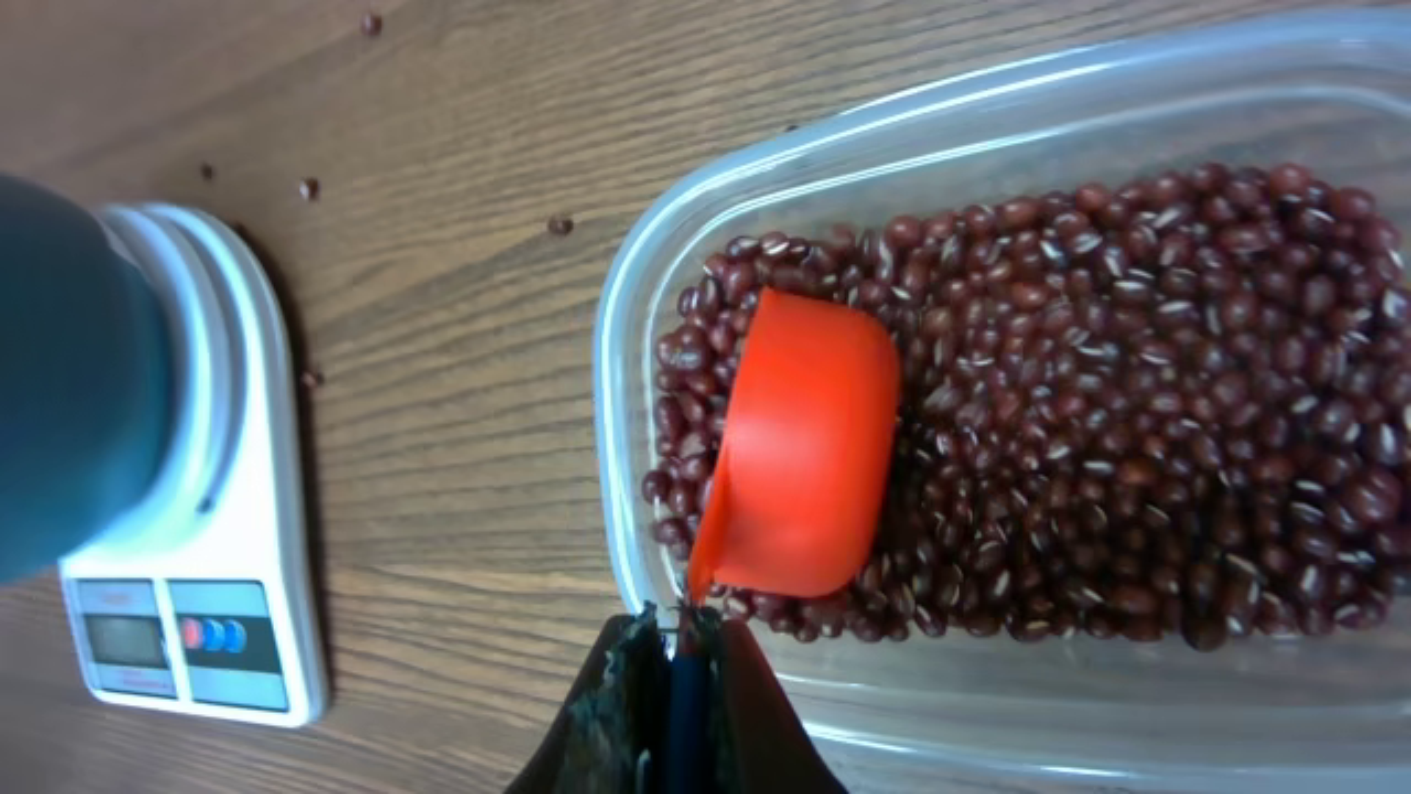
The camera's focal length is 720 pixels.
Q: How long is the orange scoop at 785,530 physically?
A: 58 millimeters
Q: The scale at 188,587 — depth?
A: 298 millimeters
